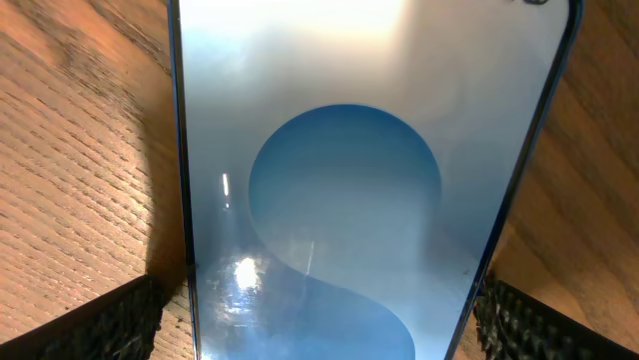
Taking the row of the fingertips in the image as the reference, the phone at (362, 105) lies above it.
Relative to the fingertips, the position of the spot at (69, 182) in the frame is higher.
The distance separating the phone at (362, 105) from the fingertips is 57 millimeters.
